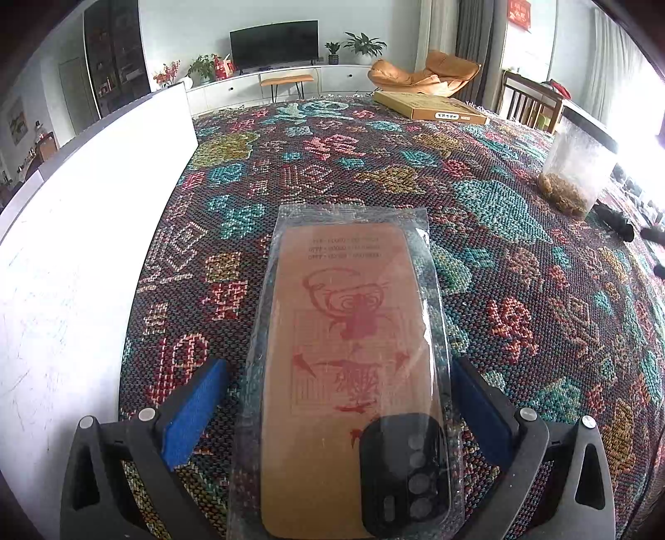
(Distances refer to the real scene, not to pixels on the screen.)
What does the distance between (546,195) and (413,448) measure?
0.313m

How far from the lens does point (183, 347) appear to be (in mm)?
115

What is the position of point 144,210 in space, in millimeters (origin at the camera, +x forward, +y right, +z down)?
(149, -147, -57)

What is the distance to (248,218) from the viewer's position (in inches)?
6.79

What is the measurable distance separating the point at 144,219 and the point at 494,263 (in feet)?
0.841

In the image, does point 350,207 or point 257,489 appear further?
point 350,207

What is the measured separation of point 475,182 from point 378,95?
0.295 meters

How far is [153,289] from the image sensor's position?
0.444ft

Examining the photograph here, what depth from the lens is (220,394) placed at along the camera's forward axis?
96 millimetres

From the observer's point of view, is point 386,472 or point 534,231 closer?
point 386,472

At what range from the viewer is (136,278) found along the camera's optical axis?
0.137m

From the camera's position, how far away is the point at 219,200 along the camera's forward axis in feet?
0.616

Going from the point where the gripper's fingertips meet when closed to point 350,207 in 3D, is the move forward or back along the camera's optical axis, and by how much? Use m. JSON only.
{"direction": "forward", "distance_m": 0.034}

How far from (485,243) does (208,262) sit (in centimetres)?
19.1

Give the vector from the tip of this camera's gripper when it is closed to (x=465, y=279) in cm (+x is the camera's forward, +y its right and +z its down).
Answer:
(1.2, 7.9, -3.9)

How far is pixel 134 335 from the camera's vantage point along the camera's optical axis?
4.56 inches

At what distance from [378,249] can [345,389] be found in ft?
0.241

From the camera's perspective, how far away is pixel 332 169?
0.215m

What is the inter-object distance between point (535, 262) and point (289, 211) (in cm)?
18.6

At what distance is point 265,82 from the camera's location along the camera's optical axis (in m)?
1.763

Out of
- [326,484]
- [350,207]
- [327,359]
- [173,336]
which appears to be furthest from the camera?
[350,207]

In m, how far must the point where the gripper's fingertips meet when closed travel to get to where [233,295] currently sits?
0.064

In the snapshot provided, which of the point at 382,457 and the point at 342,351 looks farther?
the point at 342,351

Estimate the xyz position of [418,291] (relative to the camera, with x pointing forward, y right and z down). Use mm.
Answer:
(114, 37, 3)

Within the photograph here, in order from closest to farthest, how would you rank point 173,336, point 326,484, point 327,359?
point 326,484 → point 327,359 → point 173,336

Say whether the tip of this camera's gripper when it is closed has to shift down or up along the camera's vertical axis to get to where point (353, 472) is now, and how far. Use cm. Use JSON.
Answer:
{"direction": "down", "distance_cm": 2.5}

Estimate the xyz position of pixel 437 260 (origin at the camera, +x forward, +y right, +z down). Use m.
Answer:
(0.152, 0.063, -0.016)
